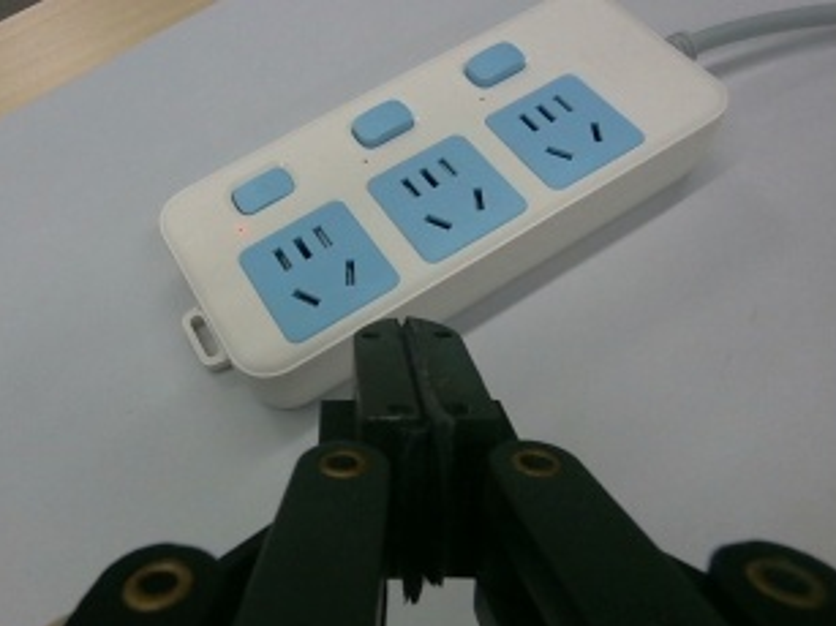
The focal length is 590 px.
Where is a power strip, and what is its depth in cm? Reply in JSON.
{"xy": [445, 205], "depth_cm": 16.5}
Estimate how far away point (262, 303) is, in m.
0.16
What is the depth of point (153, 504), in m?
0.17
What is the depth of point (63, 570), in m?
0.16
